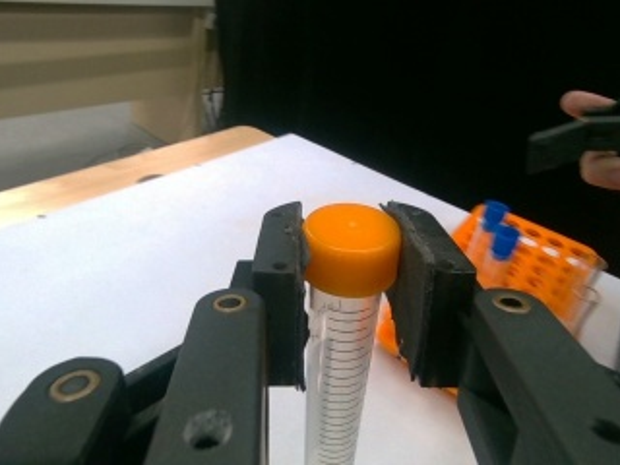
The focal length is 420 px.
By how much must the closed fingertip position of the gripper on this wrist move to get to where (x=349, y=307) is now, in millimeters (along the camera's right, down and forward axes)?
(1, 15, -15)

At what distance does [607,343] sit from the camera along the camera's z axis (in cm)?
38.3

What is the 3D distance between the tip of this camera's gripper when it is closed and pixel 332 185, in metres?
0.457

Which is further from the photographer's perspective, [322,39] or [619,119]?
[322,39]

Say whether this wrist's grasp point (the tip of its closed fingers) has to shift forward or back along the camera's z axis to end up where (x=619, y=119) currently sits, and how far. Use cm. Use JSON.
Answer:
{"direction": "forward", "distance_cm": 14.0}

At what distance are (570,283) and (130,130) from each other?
2.192 m

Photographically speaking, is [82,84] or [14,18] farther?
[82,84]

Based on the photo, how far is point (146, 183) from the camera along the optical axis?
497 millimetres

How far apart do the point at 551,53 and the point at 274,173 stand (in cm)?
72.9

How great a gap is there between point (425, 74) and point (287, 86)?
1.773 feet

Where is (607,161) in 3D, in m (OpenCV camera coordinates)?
(0.183, -0.044, 0.260)

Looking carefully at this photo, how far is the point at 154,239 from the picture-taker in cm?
41.3

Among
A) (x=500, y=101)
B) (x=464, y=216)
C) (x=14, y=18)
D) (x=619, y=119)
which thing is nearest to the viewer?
(x=619, y=119)

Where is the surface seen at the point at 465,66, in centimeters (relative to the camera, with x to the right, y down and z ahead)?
(38.3, -40.8, 103.8)

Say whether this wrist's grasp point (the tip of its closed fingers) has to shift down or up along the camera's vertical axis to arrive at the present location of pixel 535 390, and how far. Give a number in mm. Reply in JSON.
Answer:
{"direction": "down", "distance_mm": 16}

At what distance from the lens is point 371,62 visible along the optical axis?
1227 mm

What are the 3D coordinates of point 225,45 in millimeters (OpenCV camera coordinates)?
(-291, -644, 1438)

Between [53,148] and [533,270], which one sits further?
[53,148]

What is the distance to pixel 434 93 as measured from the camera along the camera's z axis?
1.114 metres

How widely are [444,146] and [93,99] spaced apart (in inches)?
50.46

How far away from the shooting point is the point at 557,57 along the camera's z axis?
90.3cm

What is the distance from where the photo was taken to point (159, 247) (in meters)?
0.405

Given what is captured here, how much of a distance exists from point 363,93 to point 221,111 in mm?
568

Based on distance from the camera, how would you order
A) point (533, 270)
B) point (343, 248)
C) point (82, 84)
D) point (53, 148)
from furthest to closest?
1. point (53, 148)
2. point (82, 84)
3. point (533, 270)
4. point (343, 248)

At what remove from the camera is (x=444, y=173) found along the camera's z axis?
1.159m

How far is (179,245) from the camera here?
41.1 cm

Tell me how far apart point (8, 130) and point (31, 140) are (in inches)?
5.87
